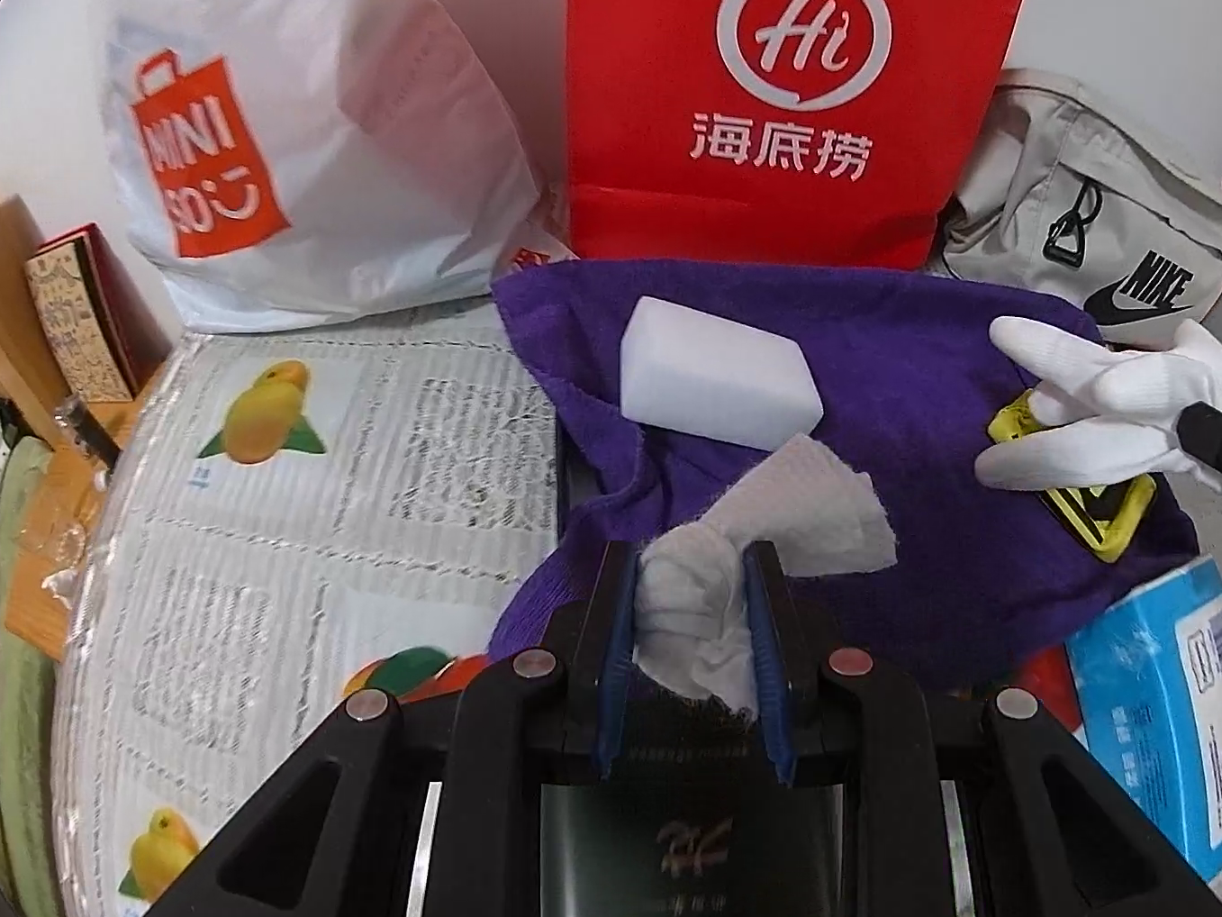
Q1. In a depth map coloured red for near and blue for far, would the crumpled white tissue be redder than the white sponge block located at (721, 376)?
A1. Yes

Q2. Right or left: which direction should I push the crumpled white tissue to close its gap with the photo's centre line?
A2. Left

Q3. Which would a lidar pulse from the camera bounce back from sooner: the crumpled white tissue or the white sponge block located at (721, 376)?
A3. The crumpled white tissue

